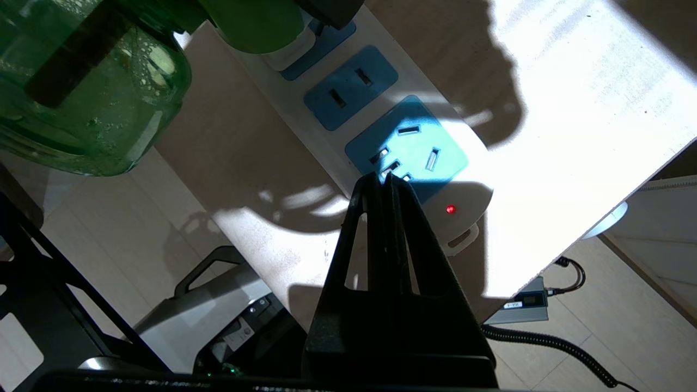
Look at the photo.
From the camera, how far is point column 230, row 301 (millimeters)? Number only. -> 659
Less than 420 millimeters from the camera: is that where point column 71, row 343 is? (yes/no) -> yes
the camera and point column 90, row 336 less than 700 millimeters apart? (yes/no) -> yes
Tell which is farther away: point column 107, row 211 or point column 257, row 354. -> point column 107, row 211
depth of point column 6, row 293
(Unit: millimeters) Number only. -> 302
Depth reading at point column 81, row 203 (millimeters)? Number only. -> 1061
